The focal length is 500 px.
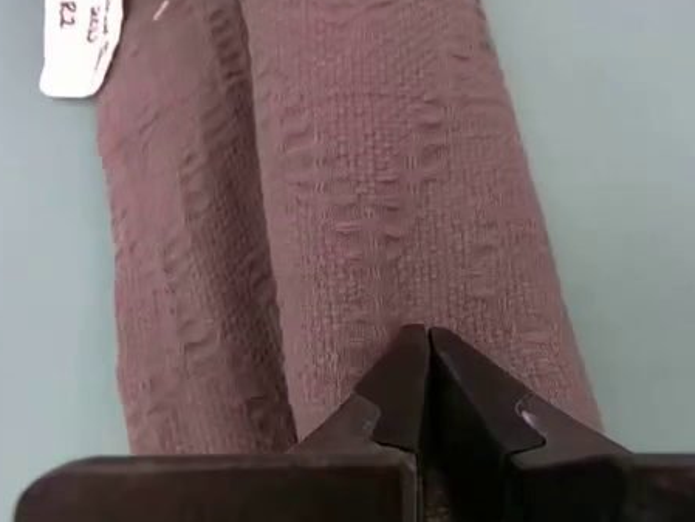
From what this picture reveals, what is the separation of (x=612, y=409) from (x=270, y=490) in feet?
0.383

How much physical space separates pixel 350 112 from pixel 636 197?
0.082 m

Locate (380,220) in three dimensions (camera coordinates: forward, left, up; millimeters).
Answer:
(104, -7, 8)

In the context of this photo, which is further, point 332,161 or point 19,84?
point 19,84

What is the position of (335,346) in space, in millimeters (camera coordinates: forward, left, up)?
(102, 2, -17)

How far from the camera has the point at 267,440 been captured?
4.62 inches

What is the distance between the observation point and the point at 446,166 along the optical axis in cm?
10.6

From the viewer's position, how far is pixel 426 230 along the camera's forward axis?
10.4 cm

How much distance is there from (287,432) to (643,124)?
4.92 inches

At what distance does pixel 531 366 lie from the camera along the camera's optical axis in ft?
0.320

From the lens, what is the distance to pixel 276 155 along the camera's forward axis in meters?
0.111

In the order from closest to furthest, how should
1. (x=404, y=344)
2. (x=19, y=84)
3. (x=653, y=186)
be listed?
(x=404, y=344) → (x=653, y=186) → (x=19, y=84)

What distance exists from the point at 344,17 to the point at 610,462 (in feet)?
0.345

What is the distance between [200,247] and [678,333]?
0.123 m

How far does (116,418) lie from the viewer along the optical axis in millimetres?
150

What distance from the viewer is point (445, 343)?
3.73 inches

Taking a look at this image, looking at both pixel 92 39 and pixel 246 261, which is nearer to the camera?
pixel 246 261

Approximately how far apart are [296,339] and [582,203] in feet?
0.284

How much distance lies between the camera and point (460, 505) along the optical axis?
0.078 meters

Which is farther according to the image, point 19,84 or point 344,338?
point 19,84

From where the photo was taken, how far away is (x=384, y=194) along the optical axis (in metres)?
0.105

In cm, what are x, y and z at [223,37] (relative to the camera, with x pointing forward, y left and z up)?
(13.4, 3.2, 5.9)

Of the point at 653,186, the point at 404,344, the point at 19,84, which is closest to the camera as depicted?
the point at 404,344
